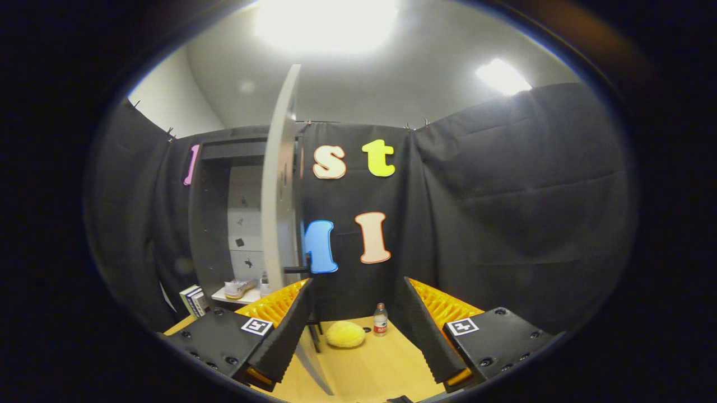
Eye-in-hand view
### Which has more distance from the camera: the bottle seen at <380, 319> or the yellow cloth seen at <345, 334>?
the bottle

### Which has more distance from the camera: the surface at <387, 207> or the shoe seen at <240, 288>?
the surface at <387, 207>

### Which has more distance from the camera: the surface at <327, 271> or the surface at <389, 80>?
the surface at <389, 80>

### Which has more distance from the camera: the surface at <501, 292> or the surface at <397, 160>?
the surface at <397, 160>

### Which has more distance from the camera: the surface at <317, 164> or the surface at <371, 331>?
the surface at <317, 164>

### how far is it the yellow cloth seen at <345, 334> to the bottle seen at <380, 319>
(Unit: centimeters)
20 cm

